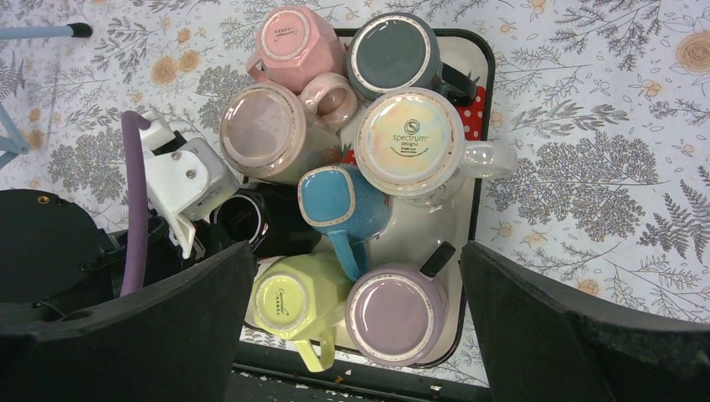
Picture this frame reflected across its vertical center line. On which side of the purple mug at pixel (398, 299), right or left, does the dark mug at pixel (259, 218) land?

Right

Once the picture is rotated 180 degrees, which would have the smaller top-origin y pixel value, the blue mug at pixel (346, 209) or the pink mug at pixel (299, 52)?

The blue mug

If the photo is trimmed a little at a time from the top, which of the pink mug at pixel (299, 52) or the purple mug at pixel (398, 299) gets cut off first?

The pink mug

